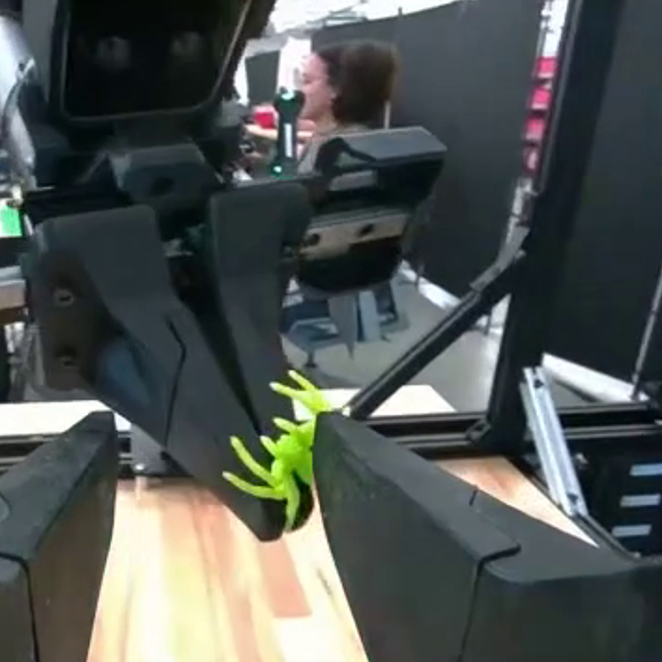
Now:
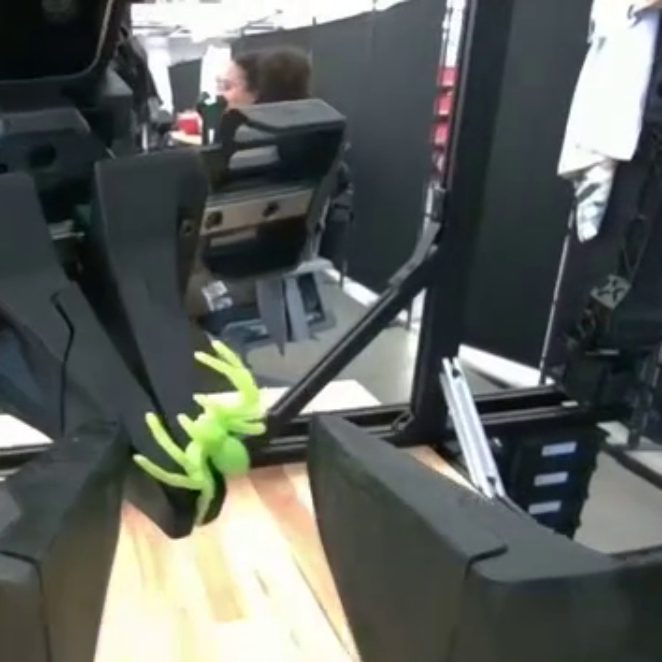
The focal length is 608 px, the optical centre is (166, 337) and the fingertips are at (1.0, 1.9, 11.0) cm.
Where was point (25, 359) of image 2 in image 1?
[136, 367]
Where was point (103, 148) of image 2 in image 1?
[213, 173]
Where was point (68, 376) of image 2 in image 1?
[178, 388]
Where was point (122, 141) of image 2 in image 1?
[229, 165]
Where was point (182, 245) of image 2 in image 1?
[283, 272]
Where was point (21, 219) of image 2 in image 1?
[142, 248]
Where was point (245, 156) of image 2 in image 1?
[344, 179]
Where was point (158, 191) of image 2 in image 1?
[265, 224]
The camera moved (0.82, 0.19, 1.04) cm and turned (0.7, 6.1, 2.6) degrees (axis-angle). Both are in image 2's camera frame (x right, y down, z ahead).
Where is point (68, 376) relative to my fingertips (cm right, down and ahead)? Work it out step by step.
Match in image 1: (178, 388)
Lens distortion: small
Corrected for the turn = (178, 388) rotated by (-0.7, -6.1, -2.6) degrees = (116, 397)
Disparity in x = 116 - 68 = 48 px
Pixels from centre = 116 - 166 = -50 px
Depth = (focal length * move right - pixels from centre * move ahead) / disparity = (608 * 0.82 - (-50) * 1.04) / 48 = (498.56 - (-52)) / 48 = 550.56 / 48 = 11.5 cm
Right of the camera = (x - centre x) * depth / focal length = (68 - 166) * 11.5 / 608 = -1.9 cm
Down from the camera = (y - centre y) * depth / focal length = (376 - 337) * 11.5 / 608 = 0.7 cm
Offset = (right, down, depth) - fingertips = (-1.9, 0.7, 11.5) - (1.0, 1.9, 11.0) = (-2.9, -1.2, 0.5) cm
Between the fingers? maybe
